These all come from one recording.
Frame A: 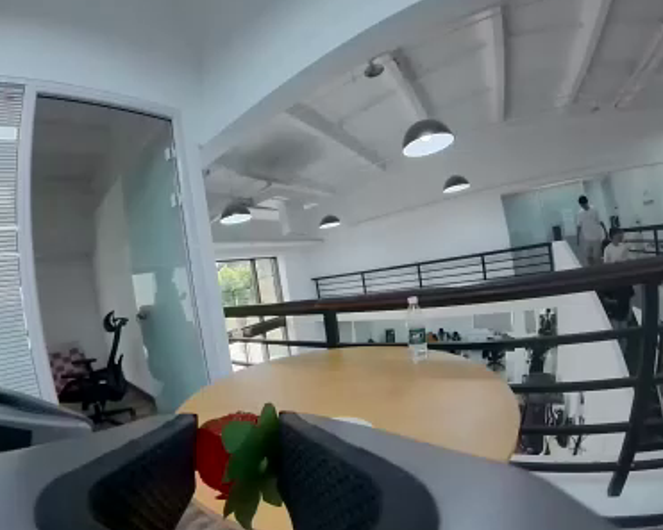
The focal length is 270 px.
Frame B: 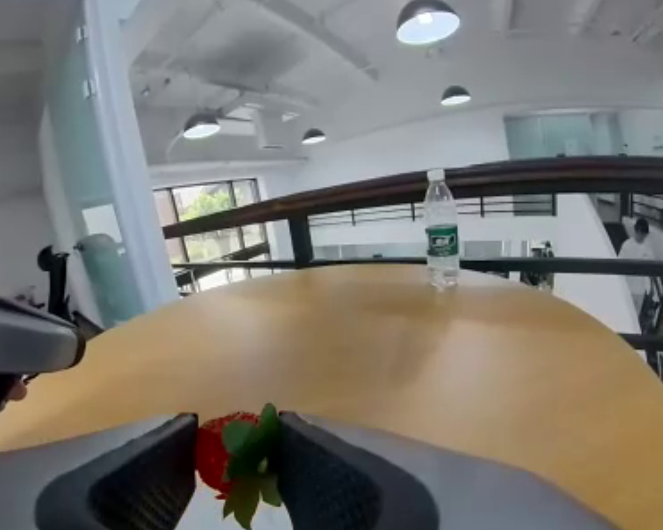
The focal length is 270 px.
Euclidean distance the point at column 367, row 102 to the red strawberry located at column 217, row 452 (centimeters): 723
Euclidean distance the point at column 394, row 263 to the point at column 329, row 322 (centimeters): 36
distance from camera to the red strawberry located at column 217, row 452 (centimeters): 8
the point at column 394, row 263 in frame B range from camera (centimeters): 77
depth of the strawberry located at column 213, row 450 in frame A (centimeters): 8
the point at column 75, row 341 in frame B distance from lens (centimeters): 9
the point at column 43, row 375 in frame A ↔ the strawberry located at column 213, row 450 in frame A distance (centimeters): 135
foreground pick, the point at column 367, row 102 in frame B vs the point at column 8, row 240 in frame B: point at column 8, row 240 in frame B
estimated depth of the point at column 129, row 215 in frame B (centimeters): 99
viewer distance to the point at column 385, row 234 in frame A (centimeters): 743
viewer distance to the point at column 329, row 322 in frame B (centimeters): 47
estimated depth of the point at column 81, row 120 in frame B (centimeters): 93
